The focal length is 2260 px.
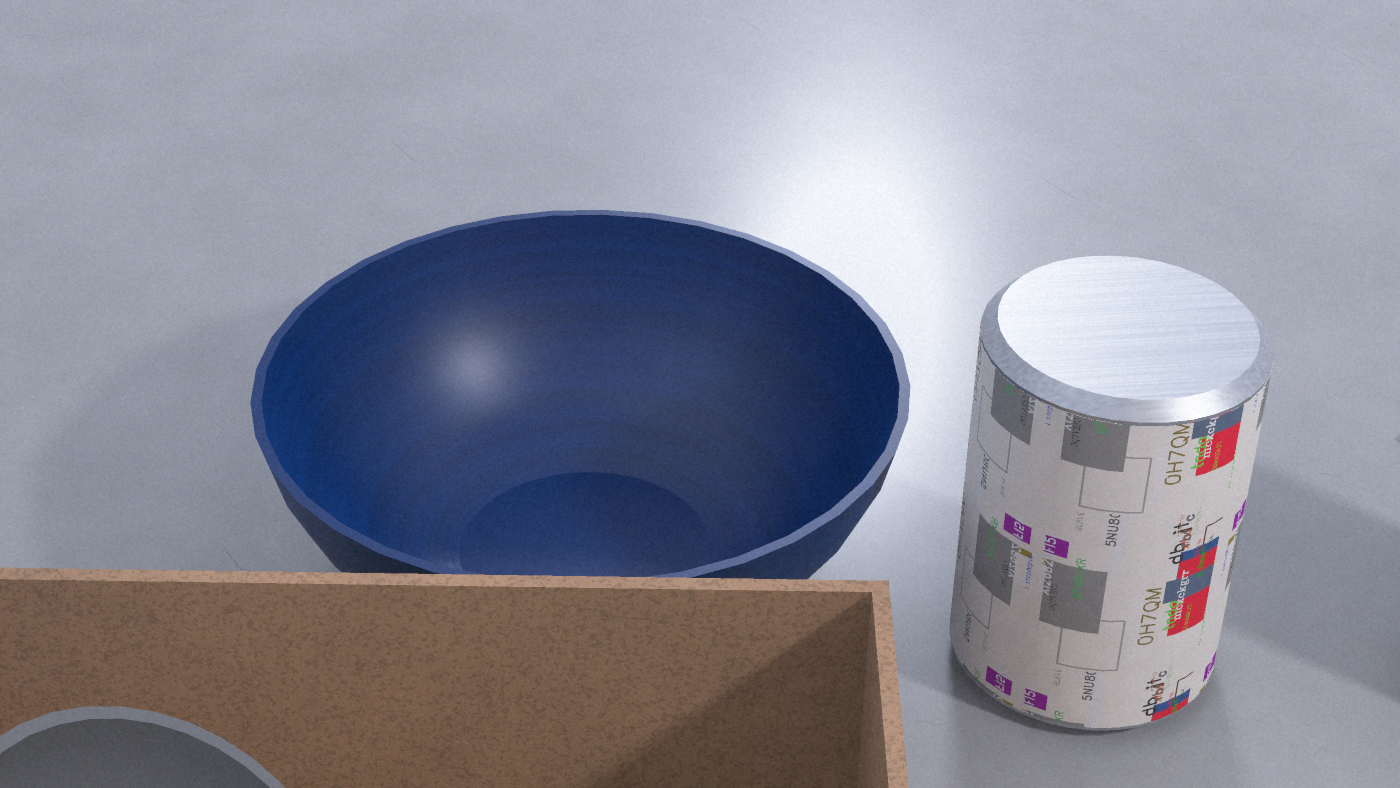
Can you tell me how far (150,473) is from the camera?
0.697m

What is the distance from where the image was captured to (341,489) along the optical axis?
650 mm

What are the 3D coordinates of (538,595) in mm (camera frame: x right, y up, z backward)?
(-39, -48, -541)

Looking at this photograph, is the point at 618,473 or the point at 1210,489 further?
the point at 618,473

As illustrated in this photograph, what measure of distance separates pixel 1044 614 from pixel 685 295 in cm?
17.3

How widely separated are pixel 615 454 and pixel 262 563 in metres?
0.113

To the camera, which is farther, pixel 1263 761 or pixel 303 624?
pixel 1263 761

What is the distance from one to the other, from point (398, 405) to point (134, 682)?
5.90 inches

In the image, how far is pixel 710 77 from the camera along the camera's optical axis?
0.916m

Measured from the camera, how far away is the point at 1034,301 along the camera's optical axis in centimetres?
58.1

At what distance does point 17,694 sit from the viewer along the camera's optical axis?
561 millimetres

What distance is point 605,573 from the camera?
65.4cm

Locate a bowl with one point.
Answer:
(582, 403)

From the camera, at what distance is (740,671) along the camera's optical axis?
0.555 m

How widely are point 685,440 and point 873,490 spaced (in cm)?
11.3

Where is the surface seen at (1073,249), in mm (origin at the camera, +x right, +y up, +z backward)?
(134, 52, -812)

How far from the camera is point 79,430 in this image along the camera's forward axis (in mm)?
714

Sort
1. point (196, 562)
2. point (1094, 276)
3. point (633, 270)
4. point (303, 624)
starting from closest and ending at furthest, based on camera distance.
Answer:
point (303, 624)
point (1094, 276)
point (196, 562)
point (633, 270)
